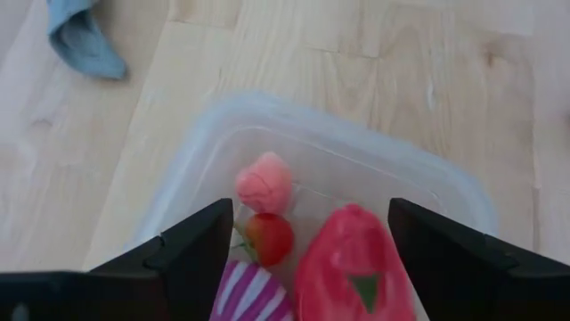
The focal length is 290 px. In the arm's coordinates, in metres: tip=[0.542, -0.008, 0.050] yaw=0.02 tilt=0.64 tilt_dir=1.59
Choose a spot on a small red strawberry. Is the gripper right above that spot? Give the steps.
Small red strawberry: pixel (270, 236)
Spot straight below the gripper: (307, 224)
Offset right in the picture ≈ -0.018 m
Offset up in the picture ≈ -0.008 m
Picture right, in the arm's axes = (cos(yaw), sin(yaw)) = (cos(0.02), sin(0.02)) = (1.000, 0.020)
Picture up, in the arm's axes = (-sin(yaw), cos(yaw)) = (-0.020, 1.000)
Move = offset right × picture right + offset up × picture up = -0.018 × (1.000, 0.020) + (-0.008) × (-0.020, 1.000) = (-0.018, -0.008) m
Goal = tip + move = (0.542, -0.008) + (-0.018, -0.008) = (0.524, -0.016) m
Length of the move = √((-0.018)² + (-0.008)²) = 0.01970 m
Lined up (within 0.02 m)? 0.01970 < 0.02, so yes
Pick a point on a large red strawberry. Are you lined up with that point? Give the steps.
Large red strawberry: pixel (351, 267)
Spot straight below the gripper: (307, 224)
Offset right in the picture ≈ 0.017 m
Offset up in the picture ≈ -0.020 m
Picture right, in the arm's axes = (cos(yaw), sin(yaw)) = (cos(0.02), sin(0.02)) = (1.000, 0.020)
Picture up, in the arm's axes = (-sin(yaw), cos(yaw)) = (-0.020, 1.000)
Move = offset right × picture right + offset up × picture up = 0.017 × (1.000, 0.020) + (-0.020) × (-0.020, 1.000) = (0.017, -0.020) m
Goal = tip + move = (0.542, -0.008) + (0.017, -0.020) = (0.559, -0.028) m
Length of the move = √(0.017² + (-0.020)²) = 0.026 m
Lined up (within 0.02 m)? 0.026 ≥ 0.02, so no
